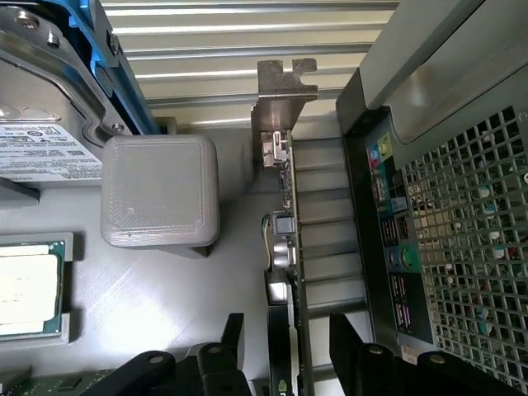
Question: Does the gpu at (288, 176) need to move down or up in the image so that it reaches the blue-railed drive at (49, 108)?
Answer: up

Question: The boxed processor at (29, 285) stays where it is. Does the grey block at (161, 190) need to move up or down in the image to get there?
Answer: down

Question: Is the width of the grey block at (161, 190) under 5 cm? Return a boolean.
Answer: true

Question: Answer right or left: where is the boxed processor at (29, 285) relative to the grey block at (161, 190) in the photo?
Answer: left

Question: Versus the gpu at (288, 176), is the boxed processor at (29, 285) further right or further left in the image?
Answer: left

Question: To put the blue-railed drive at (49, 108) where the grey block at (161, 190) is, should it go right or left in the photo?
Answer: right

